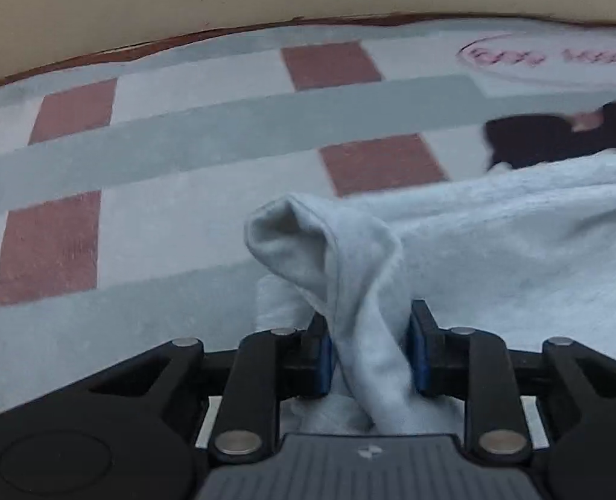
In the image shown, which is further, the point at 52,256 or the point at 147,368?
the point at 52,256

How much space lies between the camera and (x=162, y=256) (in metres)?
0.229

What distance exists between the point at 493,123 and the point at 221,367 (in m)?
0.277

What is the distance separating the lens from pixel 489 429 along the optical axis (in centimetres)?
6.3

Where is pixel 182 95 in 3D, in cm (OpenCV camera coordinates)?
(-9.6, -11.2, 31.2)

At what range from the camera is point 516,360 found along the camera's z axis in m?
0.088

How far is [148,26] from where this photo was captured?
35.7 cm

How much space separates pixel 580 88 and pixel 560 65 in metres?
0.039

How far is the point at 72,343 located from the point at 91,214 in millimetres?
82

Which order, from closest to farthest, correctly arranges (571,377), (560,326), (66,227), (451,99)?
(571,377)
(560,326)
(66,227)
(451,99)

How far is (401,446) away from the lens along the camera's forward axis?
0.205ft

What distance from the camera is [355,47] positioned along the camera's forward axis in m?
0.356

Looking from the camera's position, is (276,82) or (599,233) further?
(276,82)

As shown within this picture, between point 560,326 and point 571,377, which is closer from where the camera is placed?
point 571,377

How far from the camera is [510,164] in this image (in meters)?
0.269

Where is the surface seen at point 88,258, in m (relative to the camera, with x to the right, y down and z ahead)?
(-0.121, 0.006, 0.227)

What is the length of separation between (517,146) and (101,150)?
28.5cm

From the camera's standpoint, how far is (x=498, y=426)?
0.209ft

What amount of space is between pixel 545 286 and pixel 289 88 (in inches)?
8.92

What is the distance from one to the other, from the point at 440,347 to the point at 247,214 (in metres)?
0.161

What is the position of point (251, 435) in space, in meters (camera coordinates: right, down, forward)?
(-0.010, 0.030, 0.068)

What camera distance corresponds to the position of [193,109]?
0.989 ft

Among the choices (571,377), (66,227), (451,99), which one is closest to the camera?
(571,377)
